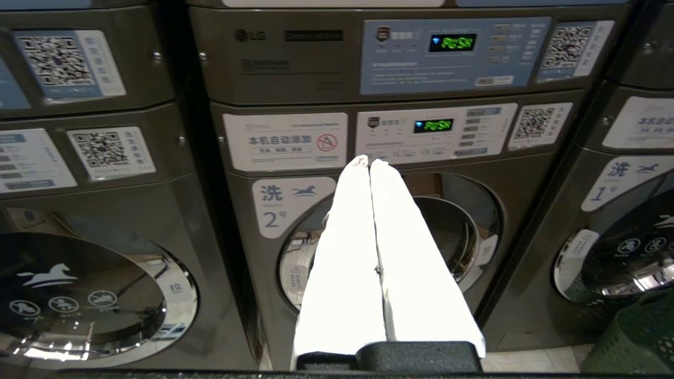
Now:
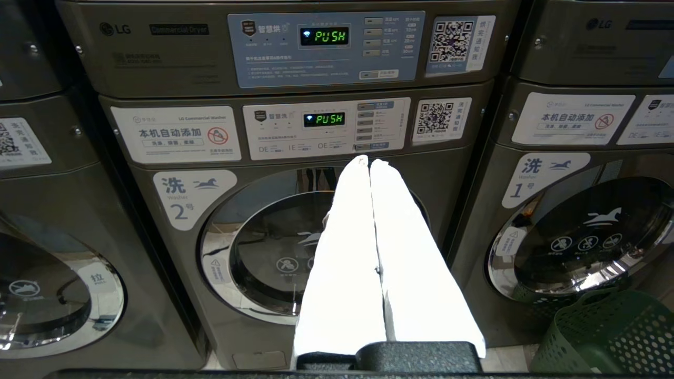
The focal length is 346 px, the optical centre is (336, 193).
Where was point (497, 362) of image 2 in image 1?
[547, 363]
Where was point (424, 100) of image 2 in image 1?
[528, 106]
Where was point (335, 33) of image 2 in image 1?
[462, 40]
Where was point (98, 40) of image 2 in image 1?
[230, 46]
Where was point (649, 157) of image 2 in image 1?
out of view
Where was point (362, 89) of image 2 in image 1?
[475, 95]
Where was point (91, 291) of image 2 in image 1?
[167, 300]
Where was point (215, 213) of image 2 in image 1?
[304, 220]
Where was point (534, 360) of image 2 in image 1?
[587, 361]
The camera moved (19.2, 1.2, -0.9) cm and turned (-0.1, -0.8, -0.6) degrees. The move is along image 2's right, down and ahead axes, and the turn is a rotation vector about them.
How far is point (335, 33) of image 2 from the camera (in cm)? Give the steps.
In image 1: (462, 40)
Lens distortion: small
Without the rotation = (462, 40) rotated by (0.1, 0.8, 0.6) degrees = (469, 40)
Shift in x = 469 - 335 = 134 px
Pixels from centre = 469 - 336 = 133 px
Depth = (focal length * move right - pixels from centre * move ahead) / shift = (346 * 19.2 - 133 * (-0.9)) / 134 = (6643.2 - (-119.7)) / 134 = 6762.9 / 134 = 50.5 cm
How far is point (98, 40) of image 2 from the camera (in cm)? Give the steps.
In image 1: (230, 46)
Lens distortion: small
Without the rotation = (230, 46) rotated by (0.1, 0.8, 0.6) degrees = (237, 45)
Shift in x = 237 - 98 = 139 px
Pixels from centre = 237 - 336 = -99 px
Depth = (focal length * move right - pixels from centre * move ahead) / shift = (346 * 19.2 - (-99) * (-0.9)) / 139 = (6643.2 - 89.1) / 139 = 6554.1 / 139 = 47.2 cm
